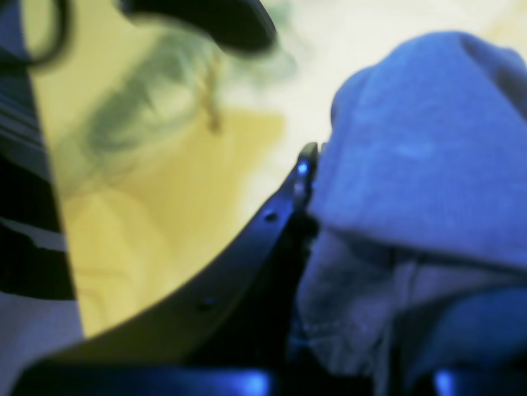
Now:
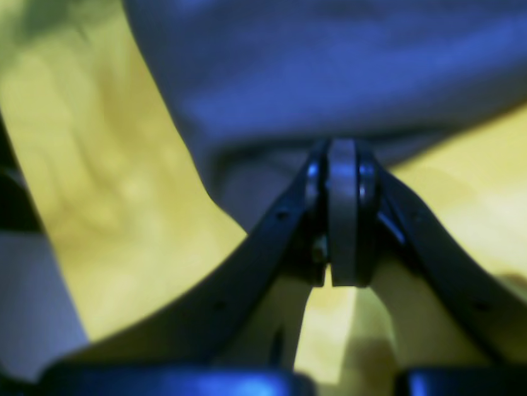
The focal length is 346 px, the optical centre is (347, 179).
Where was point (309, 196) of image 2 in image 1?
on the gripper
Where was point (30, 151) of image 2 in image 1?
[87, 263]
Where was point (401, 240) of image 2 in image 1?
on the gripper
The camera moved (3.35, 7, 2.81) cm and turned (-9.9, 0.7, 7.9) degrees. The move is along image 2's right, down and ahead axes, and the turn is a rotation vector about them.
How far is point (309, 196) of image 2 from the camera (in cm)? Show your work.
Match in image 1: it moves with the camera, so can't triangulate
Estimated depth ≈ 9.1 cm
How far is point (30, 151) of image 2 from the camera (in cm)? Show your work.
Match in image 1: (87, 263)
Lens distortion: small
Corrected for the turn = (87, 263) rotated by (9.9, -0.7, -7.9) degrees = (99, 236)
Disparity in y = 236 - 151 = 85 px
Pixels from centre = 236 - 179 = 57 px
Depth = (focal length * move down - pixels from centre * move ahead) / disparity = (346 * 7 - 57 * 2.81) / 85 = (2422 - 160.17) / 85 = 2261.83 / 85 = 26.6 cm
